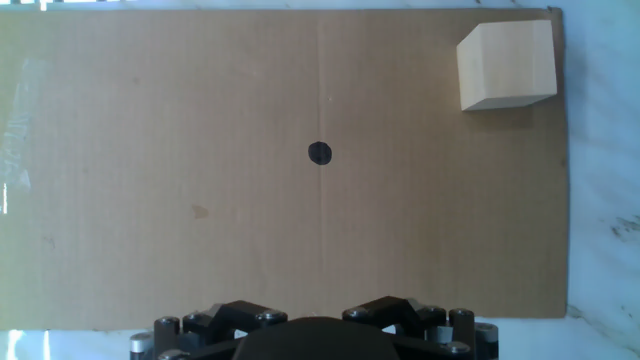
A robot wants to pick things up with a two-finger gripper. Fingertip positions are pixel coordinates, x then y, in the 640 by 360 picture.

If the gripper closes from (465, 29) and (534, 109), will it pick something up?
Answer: Yes

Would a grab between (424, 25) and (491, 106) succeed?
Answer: No

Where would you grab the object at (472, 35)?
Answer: [[466, 28], [536, 107]]

